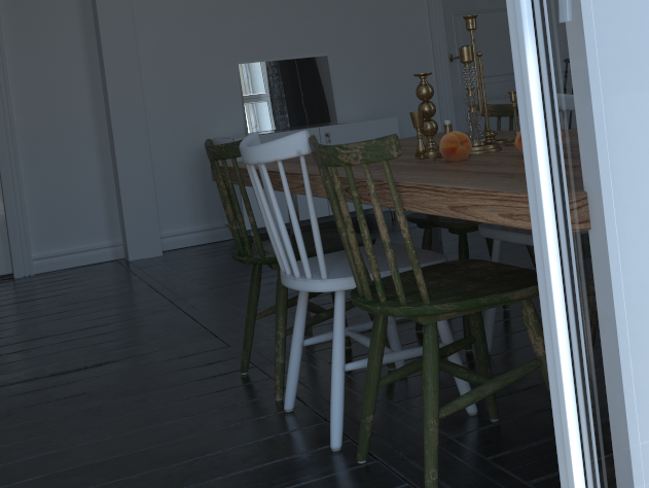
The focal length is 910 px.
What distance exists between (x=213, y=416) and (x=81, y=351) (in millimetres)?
1220

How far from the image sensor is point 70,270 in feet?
20.1

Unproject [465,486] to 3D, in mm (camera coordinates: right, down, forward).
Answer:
(322, 545, 2133)

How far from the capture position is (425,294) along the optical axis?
2008mm

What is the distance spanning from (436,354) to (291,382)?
832 mm

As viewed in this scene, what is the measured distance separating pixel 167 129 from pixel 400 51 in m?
1.92

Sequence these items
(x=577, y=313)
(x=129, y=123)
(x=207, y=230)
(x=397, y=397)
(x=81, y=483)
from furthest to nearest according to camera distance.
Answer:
(x=577, y=313) → (x=207, y=230) → (x=129, y=123) → (x=397, y=397) → (x=81, y=483)

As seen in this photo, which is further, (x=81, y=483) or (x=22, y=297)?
(x=22, y=297)

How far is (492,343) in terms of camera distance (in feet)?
10.5

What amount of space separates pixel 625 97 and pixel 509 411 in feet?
44.3

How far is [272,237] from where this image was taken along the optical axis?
2.60 meters

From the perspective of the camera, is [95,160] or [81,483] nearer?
[81,483]

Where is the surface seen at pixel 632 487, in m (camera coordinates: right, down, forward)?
(4.60, 3.60, 13.88)

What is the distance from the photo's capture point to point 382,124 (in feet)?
20.8

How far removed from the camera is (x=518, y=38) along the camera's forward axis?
123 centimetres

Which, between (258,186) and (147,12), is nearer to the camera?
(258,186)

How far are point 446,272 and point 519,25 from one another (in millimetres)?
1157

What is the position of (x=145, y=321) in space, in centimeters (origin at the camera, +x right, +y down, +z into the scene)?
(-82, 35, 429)

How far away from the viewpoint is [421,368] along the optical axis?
7.73ft

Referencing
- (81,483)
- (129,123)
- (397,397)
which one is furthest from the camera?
(129,123)

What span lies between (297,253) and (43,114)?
12.2 feet

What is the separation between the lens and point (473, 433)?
244 centimetres

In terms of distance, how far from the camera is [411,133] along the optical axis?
7.04 meters
